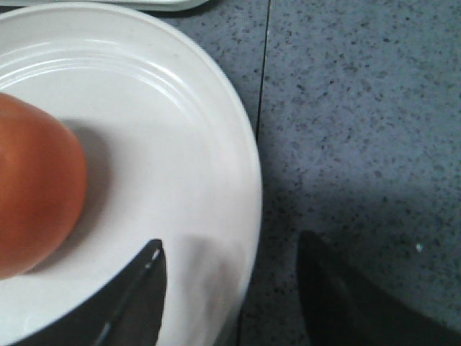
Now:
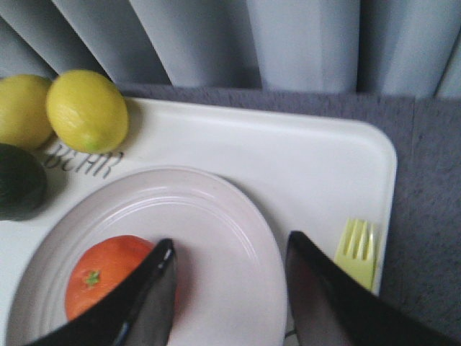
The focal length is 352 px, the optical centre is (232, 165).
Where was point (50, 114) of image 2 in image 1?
out of view
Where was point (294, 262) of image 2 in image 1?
on the gripper
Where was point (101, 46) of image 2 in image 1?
out of view
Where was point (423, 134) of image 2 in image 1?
out of view
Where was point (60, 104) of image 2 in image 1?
out of view
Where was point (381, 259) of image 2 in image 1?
out of view
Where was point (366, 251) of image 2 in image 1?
out of view
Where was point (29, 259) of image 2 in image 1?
out of view
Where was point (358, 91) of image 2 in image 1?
out of view
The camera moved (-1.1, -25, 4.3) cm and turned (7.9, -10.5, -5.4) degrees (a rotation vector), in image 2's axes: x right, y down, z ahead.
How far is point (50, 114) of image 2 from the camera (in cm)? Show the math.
In image 1: out of view, so can't triangulate
Estimated depth ≈ 29.9 cm
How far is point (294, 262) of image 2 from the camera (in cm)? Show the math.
In image 1: it moves with the camera, so can't triangulate
Estimated depth ≈ 10.2 cm
